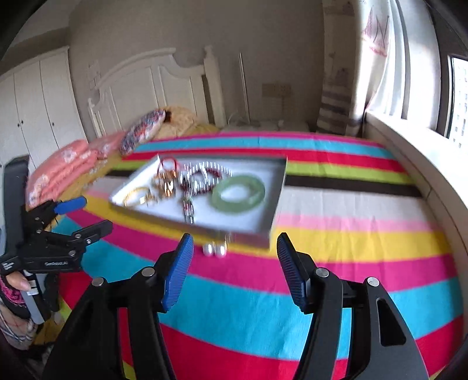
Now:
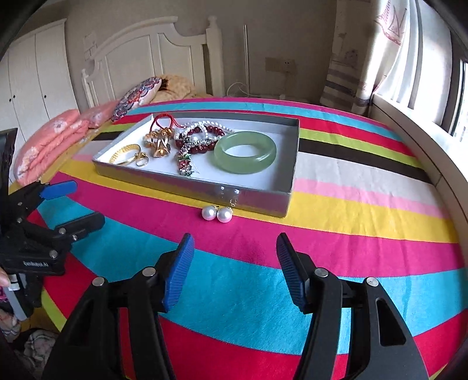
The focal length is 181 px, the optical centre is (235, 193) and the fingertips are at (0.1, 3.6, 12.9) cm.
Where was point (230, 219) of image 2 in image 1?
[225, 255]
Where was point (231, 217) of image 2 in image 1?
[225, 253]
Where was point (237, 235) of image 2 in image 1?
[230, 267]
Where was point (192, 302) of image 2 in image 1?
[195, 316]
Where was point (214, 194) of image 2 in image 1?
[212, 233]
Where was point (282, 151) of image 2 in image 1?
[272, 189]
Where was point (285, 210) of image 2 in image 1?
[269, 246]
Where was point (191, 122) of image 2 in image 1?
[193, 163]
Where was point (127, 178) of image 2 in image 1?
[139, 218]
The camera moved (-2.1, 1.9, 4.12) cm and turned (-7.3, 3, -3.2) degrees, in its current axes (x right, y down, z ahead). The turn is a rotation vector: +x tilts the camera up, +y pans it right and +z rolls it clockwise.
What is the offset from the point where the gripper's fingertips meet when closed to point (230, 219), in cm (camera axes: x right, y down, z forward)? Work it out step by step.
Match in image 1: (225, 255)
Lens distortion: small
Without the rotation = (225, 255) rotated by (7.3, -3, 3.2) degrees = (213, 230)
Disparity in x = 213 - 230 = -17 px
Pixels from centre = 213 - 235 = -22 px
Depth = (focal length * move right - pixels from centre * move ahead) / disparity = (181 * (-2.1) - (-22) * 4.12) / (-17) = (-380.1 - (-90.64)) / (-17) = -289.46 / (-17) = 17.0 cm
Right of the camera = (x - centre x) * depth / focal length = (230 - 235) * 17.0 / 181 = -0.5 cm
Down from the camera = (y - centre y) * depth / focal length = (219 - 193) * 17.0 / 181 = 2.4 cm
From the fingertips = (right, down, depth) - fingertips = (-0.5, 2.4, 17.0) - (0.1, 3.6, 12.9) = (-0.6, -1.2, 4.1) cm
If I closed now, would that point be between the fingertips? no
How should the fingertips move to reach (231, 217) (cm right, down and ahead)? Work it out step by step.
Match in image 1: (225, 253)
Lens distortion: small
Without the rotation = (225, 253) rotated by (7.3, -3, 3.2) degrees = (213, 228)
Disparity in x = 213 - 231 = -18 px
Pixels from centre = 213 - 235 = -22 px
Depth = (focal length * move right - pixels from centre * move ahead) / disparity = (181 * (-2.1) - (-22) * 4.12) / (-18) = (-380.1 - (-90.64)) / (-18) = -289.46 / (-18) = 16.1 cm
Right of the camera = (x - centre x) * depth / focal length = (231 - 235) * 16.1 / 181 = -0.4 cm
Down from the camera = (y - centre y) * depth / focal length = (217 - 193) * 16.1 / 181 = 2.1 cm
From the fingertips = (right, down, depth) - fingertips = (-0.4, 2.1, 16.1) - (0.1, 3.6, 12.9) = (-0.5, -1.5, 3.2) cm
If I closed now, would that point be between the fingertips? no
